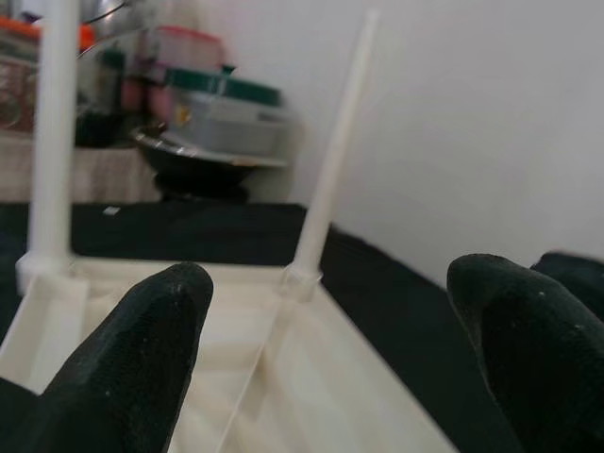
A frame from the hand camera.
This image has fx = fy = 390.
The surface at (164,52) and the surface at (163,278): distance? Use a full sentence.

From the surface at (164,52) to the surface at (163,278) it is 44.4 inches.

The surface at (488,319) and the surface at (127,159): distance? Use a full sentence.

From the surface at (488,319) to the surface at (127,159) it is 43.1 inches.

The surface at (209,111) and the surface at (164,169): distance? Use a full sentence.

From the surface at (209,111) to the surface at (164,169) it is 6.6 inches.

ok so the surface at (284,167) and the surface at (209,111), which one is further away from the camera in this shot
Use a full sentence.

Between the surface at (284,167) and the surface at (209,111), the one lying at greater depth is the surface at (284,167).

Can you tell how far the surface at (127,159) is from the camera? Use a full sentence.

The distance from the camera to the surface at (127,159) comes out to 40.3 inches.

